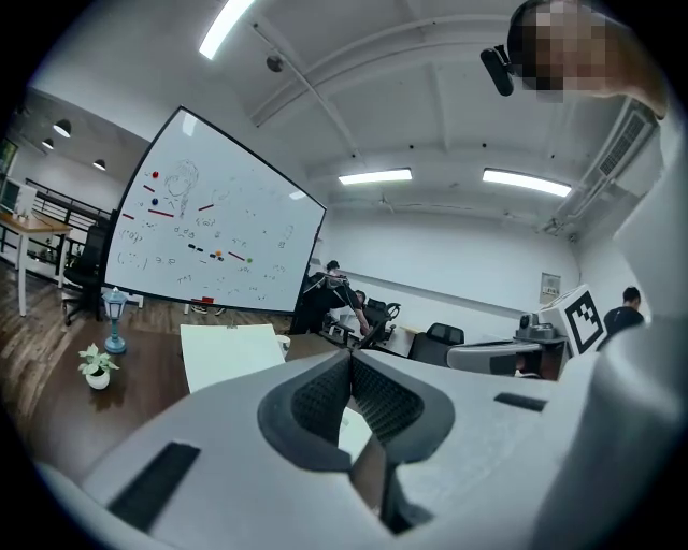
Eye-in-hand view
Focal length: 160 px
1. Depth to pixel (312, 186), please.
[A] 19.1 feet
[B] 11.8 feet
B
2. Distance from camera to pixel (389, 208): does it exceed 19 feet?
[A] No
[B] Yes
A
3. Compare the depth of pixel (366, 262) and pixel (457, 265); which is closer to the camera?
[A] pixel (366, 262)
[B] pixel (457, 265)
B
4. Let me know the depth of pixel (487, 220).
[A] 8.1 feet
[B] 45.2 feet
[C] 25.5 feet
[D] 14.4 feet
A
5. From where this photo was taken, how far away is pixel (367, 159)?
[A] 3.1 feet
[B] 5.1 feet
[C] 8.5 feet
C
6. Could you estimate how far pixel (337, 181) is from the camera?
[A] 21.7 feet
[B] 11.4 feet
B
